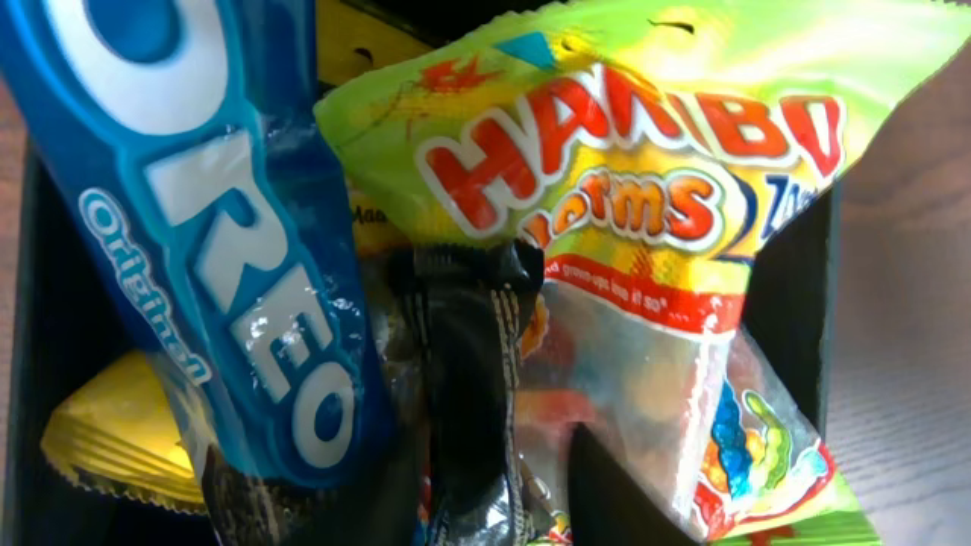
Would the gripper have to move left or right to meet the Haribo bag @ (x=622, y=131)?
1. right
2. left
1.
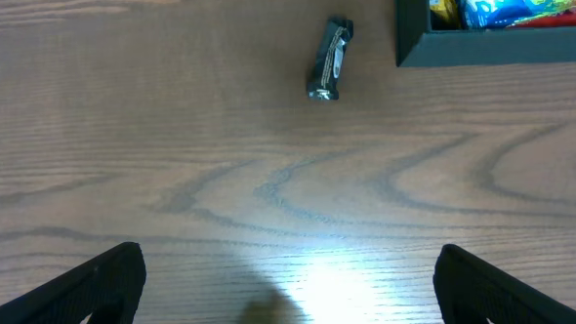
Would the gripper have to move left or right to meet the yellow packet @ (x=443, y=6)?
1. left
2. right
2.
